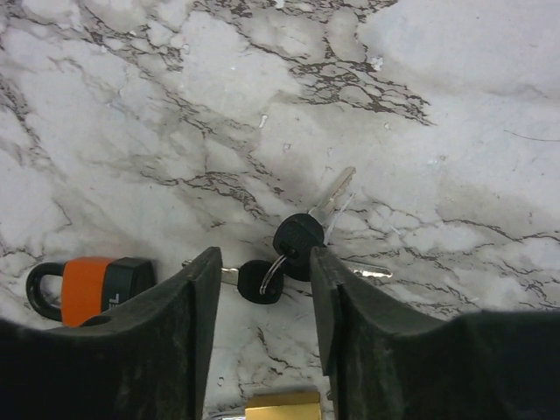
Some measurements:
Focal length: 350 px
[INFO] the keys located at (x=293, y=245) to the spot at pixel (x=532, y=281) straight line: 11.6 centimeters.
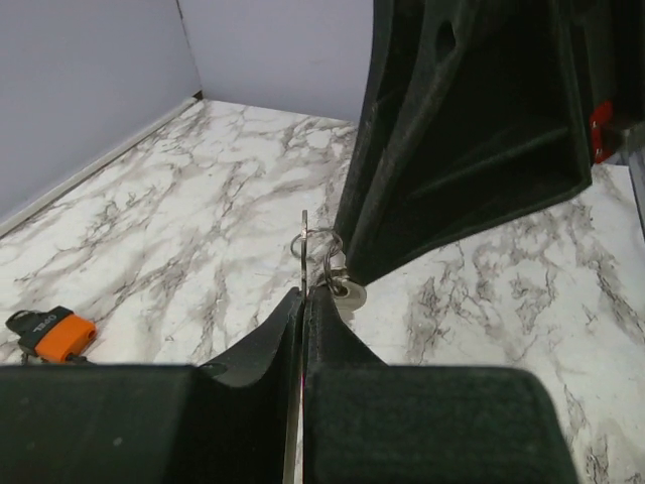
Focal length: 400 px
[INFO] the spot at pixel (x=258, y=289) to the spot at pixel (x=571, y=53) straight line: 34.7 centimeters.
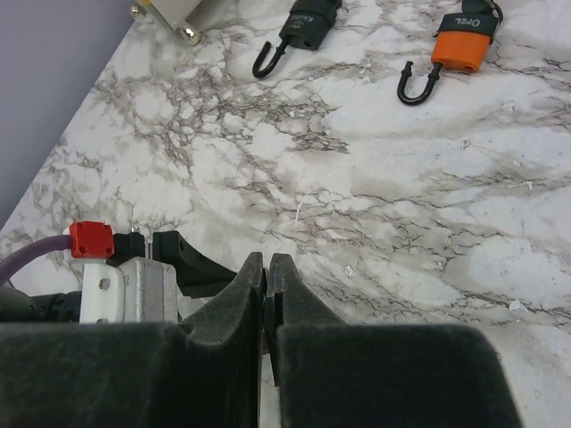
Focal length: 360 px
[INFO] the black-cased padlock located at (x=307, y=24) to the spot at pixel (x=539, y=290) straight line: 34.5 centimeters.
